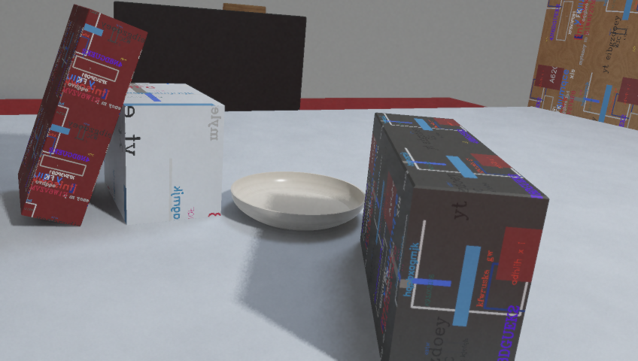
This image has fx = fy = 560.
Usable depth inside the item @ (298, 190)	1.4 centimeters
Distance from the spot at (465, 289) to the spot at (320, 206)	22.0 centimeters
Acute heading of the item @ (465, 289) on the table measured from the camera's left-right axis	90°
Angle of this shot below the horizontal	17°
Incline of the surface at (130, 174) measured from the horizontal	90°
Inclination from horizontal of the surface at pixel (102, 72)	90°
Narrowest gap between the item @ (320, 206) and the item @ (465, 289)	1.3 centimeters
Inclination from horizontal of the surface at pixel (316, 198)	0°
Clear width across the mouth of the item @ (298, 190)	9.8 centimeters
